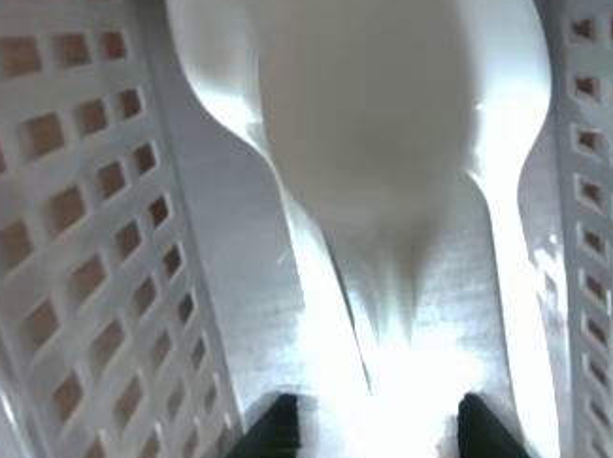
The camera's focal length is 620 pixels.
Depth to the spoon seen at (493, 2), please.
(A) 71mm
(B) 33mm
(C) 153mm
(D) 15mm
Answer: (C)
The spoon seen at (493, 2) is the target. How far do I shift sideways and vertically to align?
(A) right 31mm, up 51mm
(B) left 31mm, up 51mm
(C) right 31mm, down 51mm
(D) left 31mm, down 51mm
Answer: (A)
